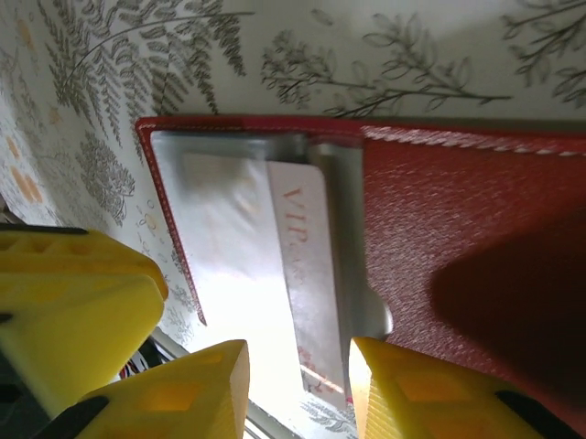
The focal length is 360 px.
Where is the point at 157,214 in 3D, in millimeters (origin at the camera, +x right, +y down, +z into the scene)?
(-68, -2, 177)

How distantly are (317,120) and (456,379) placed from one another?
6.4 cm

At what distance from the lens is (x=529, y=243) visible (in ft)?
0.219

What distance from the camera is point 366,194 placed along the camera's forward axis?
3.35 inches

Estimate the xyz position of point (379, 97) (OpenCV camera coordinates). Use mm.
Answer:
(18, -27, 78)

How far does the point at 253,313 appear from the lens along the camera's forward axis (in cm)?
14.1

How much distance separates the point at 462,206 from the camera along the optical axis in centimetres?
7.2

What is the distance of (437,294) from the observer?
0.276 ft

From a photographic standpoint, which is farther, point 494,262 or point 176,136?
point 176,136

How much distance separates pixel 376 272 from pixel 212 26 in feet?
0.269

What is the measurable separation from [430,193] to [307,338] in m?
0.072

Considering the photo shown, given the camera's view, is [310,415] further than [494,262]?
Yes

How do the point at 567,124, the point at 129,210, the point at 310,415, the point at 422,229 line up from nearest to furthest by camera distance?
the point at 567,124 → the point at 422,229 → the point at 310,415 → the point at 129,210

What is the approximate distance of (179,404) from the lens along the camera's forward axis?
69 millimetres

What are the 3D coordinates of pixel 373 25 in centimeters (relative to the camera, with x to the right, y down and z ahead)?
(1.6, -3.9, 7.2)

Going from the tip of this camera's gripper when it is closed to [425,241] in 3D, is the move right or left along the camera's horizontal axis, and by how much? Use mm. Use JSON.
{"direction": "right", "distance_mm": 28}

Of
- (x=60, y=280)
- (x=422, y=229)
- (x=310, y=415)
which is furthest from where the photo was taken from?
(x=310, y=415)

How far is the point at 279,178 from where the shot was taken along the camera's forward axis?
9.5 cm

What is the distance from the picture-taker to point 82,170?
0.223 meters

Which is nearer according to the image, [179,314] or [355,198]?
[355,198]

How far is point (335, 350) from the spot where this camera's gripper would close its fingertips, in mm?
27

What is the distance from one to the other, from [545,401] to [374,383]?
1.62 inches

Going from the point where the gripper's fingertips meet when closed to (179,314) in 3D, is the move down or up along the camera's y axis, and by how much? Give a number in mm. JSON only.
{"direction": "down", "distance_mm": 22}

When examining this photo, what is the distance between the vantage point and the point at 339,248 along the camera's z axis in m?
0.096

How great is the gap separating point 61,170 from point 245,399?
235 millimetres

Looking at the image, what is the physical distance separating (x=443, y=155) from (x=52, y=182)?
12.07 inches

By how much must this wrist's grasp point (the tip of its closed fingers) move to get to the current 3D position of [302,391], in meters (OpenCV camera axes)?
(0.002, 0.039, 0.060)
